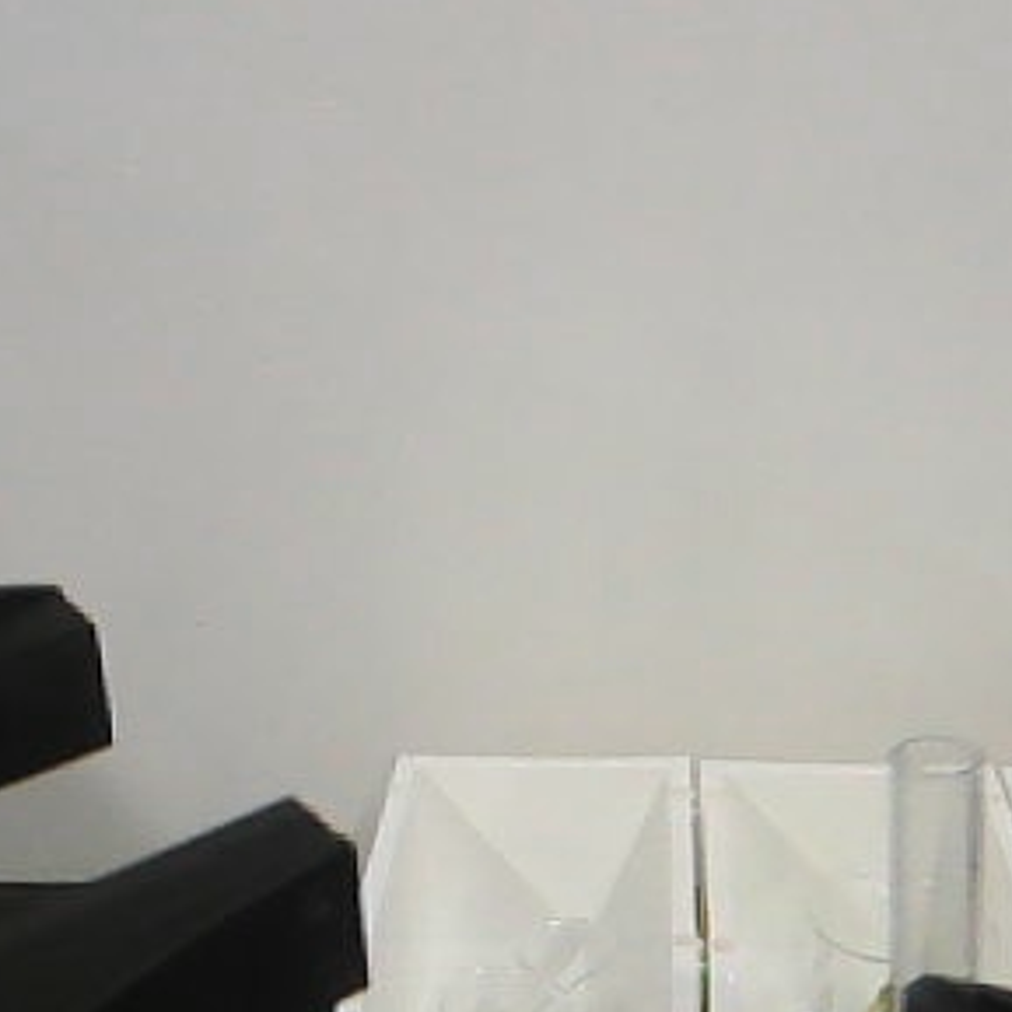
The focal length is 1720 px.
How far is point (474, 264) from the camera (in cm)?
85.8
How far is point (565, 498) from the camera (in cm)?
90.7
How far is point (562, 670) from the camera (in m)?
0.948
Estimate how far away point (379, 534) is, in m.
0.914
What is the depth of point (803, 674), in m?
0.944
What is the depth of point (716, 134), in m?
0.829
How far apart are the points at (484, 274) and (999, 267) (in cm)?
25.6
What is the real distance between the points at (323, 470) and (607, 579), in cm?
16.0
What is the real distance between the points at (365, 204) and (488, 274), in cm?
6.8
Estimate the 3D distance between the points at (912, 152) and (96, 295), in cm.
41.2
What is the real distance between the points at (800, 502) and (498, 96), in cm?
25.2
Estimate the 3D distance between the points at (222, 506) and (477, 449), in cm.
13.8
